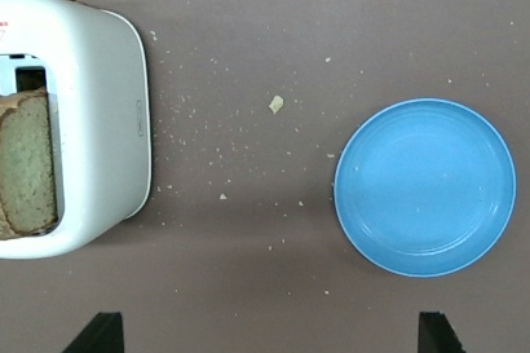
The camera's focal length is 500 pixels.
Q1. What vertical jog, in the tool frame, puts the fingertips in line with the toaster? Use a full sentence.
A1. In the eye-in-hand camera, the up/down gap between the gripper's aim and the toaster is 4 inches up.

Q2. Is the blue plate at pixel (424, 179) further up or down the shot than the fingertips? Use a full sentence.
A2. The blue plate at pixel (424, 179) is further up in the shot.

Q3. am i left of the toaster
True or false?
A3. false

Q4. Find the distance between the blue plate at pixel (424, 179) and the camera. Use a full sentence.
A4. The blue plate has a depth from the camera of 22 inches.

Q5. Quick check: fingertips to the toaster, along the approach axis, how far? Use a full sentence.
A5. Ignoring sideways offset, the toaster is ahead of the fingertips along the approach axis by 10 inches.

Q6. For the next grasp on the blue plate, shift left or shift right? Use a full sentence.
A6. To center on the blue plate, the arm must translate right.

